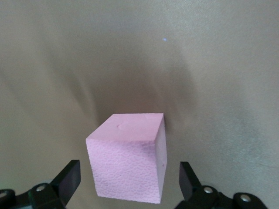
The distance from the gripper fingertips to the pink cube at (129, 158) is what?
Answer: 3.4cm
